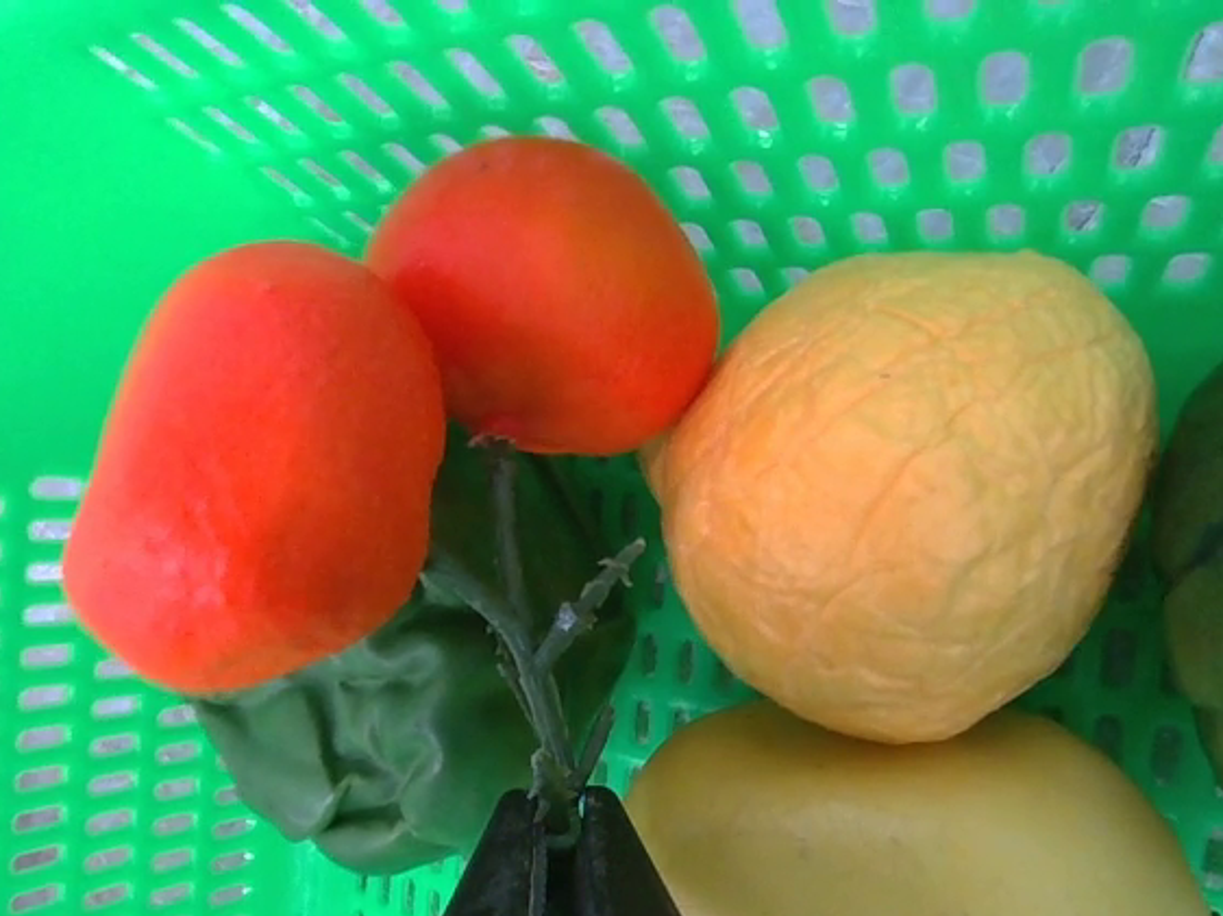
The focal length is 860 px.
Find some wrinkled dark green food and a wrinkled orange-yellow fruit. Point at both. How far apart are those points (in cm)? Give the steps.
Wrinkled dark green food: at (381, 751), depth ≈ 10.9 cm
Wrinkled orange-yellow fruit: at (897, 484), depth ≈ 7.8 cm
Difference in the image plane ≈ 6.2 cm
Depth difference = 10.9 − 7.8 = 3.1 cm
Total distance = √(difference in the image plane² + depth difference²) = √(6.2² + 3.1²) = 6.9 cm
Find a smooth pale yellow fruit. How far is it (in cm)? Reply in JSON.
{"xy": [980, 886], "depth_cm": 8.0}
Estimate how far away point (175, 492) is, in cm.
7.2
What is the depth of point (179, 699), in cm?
16.4
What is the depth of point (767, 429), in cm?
8.4
